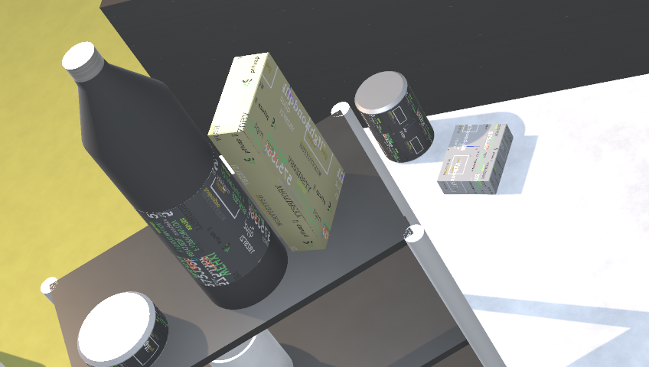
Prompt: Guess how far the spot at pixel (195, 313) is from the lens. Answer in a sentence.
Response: Its depth is about 1.3m.

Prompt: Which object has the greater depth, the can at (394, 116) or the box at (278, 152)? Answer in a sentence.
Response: The can is further away.

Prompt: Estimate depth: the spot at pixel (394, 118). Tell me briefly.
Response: 1.8m or so.

